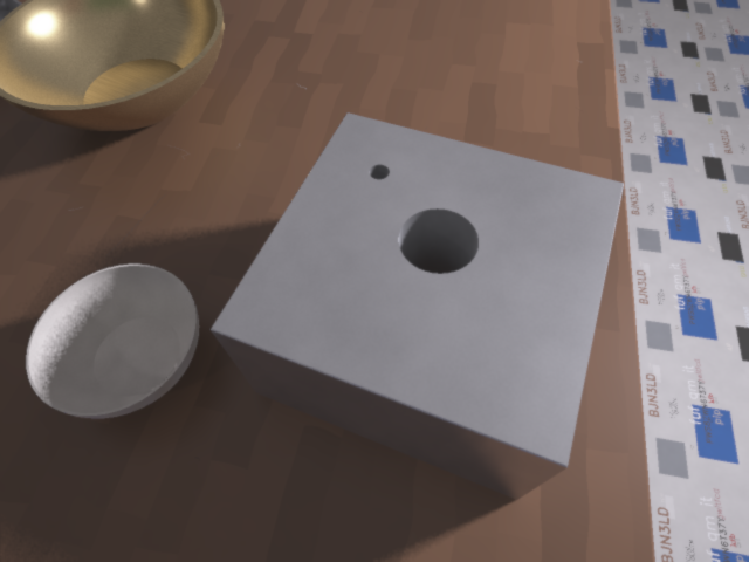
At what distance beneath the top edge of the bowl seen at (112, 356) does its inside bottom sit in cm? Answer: around 2.8 centimeters
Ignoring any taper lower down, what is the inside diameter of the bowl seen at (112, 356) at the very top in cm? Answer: around 8.2 centimeters
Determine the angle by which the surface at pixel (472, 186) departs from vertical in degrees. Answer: around 90°
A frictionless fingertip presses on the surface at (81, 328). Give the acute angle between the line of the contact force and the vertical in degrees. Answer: around 49°
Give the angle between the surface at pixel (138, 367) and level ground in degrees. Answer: around 0°
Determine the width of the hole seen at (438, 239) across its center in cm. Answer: around 3.5 centimeters
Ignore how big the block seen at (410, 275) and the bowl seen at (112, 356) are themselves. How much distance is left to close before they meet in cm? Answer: around 2.9 centimeters
